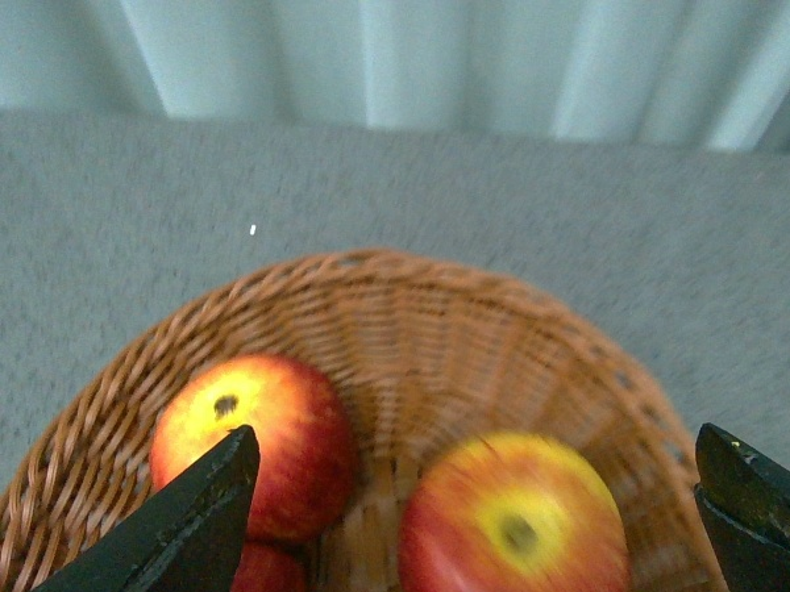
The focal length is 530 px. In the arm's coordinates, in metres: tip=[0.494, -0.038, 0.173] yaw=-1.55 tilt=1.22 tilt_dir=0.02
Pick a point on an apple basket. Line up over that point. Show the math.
Apple basket: at (440, 351)
Going straight down, the gripper lands at: (444, 545)
Gap right in the picture ≈ 0.002 m
Gap up in the picture ≈ 0.096 m
Picture right, in the arm's axes = (cos(yaw), sin(yaw)) = (cos(-1.55), sin(-1.55)) = (0.021, -1.000)
Picture up, in the arm's axes = (-sin(yaw), cos(yaw)) = (1.000, 0.021)
Move = gap right × picture right + gap up × picture up = 0.002 × (0.021, -1.000) + 0.096 × (1.000, 0.021) = (0.096, 0.000) m
New position = tip + move = (0.494, -0.038) + (0.096, 0.000) = (0.590, -0.038) m
Length of the move = √(0.096² + 0.000²) = 0.096 m
Already lined up (within 0.02 m)? 0.096 ≥ 0.02, so no
